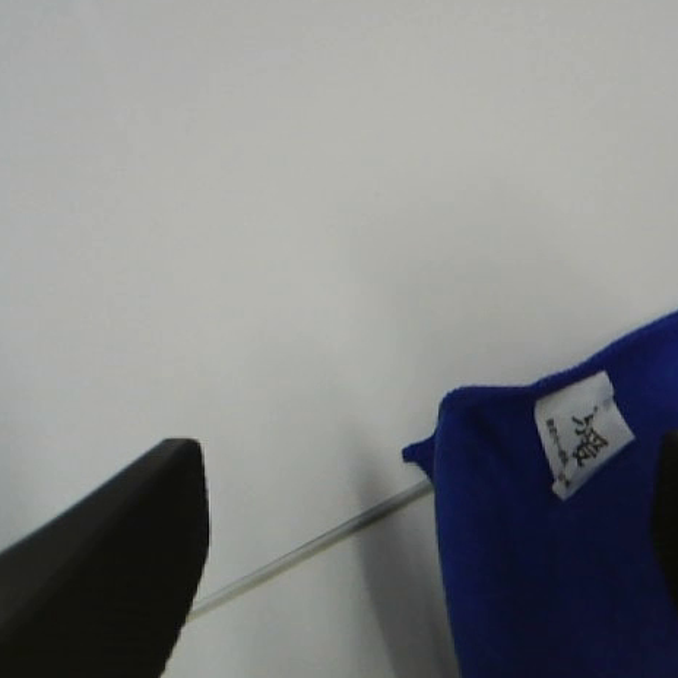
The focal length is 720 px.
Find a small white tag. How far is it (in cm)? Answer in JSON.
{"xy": [582, 425], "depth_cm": 20.9}
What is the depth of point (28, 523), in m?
0.237
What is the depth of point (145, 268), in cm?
29.1
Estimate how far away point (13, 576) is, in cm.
7.7
